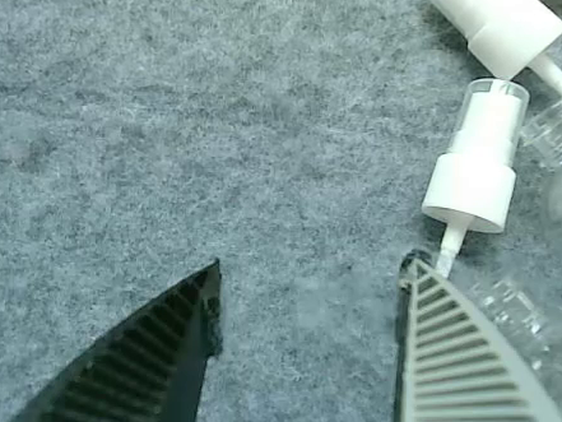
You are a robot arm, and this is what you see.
* **pixel column 319, row 92 observed depth (centimeters):** 19
* **pixel column 230, row 121 camera depth (centimeters):** 19
* **straight-line distance pixel column 233, row 341 to pixel column 149, row 55 (centimeters):** 10
